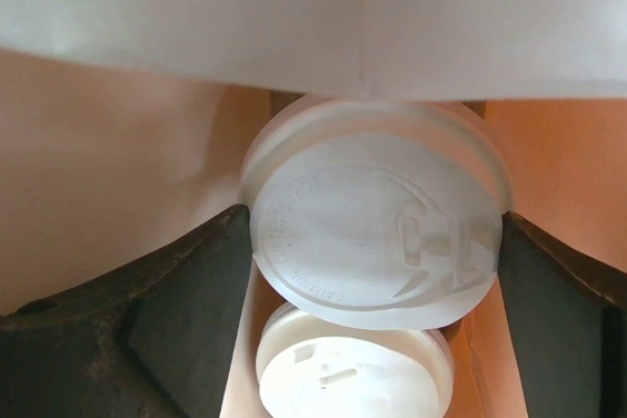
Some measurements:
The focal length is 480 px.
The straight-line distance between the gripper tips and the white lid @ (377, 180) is 2.2 cm.
